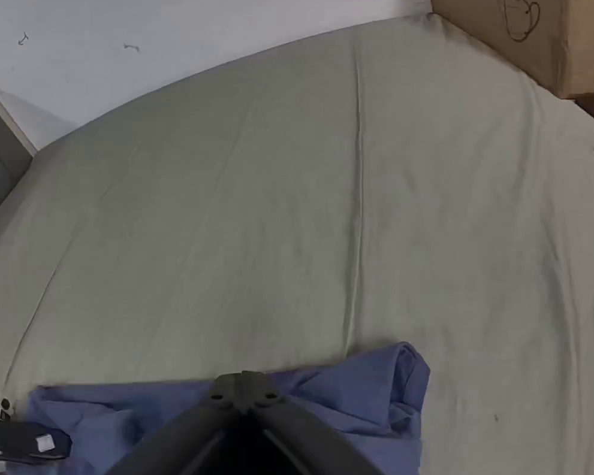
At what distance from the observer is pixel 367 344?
0.30m

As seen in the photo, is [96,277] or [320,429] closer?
[320,429]

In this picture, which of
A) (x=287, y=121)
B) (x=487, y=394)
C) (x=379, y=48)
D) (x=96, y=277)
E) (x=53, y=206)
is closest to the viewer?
(x=487, y=394)

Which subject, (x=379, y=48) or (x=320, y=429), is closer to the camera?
(x=320, y=429)

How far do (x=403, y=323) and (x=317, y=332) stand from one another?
3.17 inches

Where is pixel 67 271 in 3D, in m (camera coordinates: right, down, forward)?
(-0.375, 0.057, 0.471)

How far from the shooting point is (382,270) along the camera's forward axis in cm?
34.2

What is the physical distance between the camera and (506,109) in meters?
0.47

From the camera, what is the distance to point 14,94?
0.87m

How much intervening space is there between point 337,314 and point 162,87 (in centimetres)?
98.9

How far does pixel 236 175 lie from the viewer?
511mm

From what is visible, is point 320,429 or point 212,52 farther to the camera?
point 212,52

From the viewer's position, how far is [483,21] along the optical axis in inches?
24.44

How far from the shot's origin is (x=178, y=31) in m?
0.85

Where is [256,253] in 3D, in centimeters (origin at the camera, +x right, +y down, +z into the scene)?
(-4.8, 1.8, 39.7)

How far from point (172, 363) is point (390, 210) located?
296 millimetres

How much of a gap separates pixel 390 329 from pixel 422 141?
0.930 ft

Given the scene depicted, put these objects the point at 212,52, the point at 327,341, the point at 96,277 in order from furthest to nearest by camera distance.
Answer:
the point at 212,52 → the point at 96,277 → the point at 327,341

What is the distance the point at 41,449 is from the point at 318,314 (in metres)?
0.34

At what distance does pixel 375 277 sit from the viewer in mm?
339

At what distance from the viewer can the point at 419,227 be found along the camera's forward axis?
0.36 metres

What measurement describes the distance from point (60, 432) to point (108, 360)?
106mm

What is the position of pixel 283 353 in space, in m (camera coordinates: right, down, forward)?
(-0.011, 0.109, 0.309)
